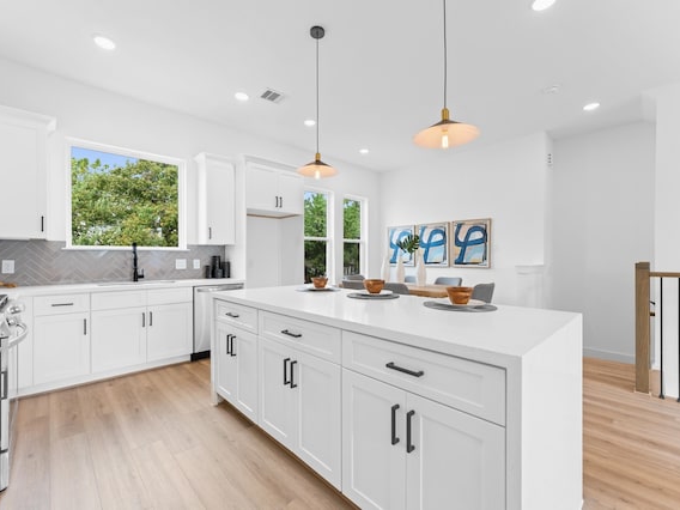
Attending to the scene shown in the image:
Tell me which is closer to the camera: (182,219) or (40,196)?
(40,196)

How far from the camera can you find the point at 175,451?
76.5 inches

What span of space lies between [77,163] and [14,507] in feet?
10.1

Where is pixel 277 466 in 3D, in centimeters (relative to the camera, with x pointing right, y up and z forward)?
(-36, -119, 182)

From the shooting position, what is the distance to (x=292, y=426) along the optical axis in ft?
5.64

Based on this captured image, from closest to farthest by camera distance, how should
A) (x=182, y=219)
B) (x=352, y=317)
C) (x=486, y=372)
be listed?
1. (x=486, y=372)
2. (x=352, y=317)
3. (x=182, y=219)

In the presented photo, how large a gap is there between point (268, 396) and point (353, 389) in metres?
0.75

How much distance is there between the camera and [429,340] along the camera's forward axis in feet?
3.59

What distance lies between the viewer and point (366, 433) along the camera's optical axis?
1.33 m

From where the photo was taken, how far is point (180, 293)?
11.5 feet

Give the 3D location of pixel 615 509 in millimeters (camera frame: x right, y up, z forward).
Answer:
(1274, -1177, 1533)

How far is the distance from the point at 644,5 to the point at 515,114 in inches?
67.7

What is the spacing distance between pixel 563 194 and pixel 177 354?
5.58 meters

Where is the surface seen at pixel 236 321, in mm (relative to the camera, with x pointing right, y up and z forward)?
(-709, -454, 2201)

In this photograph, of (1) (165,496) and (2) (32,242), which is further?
(2) (32,242)

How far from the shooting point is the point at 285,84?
10.7ft

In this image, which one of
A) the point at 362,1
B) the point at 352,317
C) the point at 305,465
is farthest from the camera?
the point at 362,1

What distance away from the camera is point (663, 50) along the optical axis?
9.12 ft

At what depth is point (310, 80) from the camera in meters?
3.20

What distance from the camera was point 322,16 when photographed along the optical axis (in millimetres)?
2334

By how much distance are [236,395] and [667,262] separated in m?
4.18

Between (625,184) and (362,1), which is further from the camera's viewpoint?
(625,184)

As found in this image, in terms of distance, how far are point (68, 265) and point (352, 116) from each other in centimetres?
354
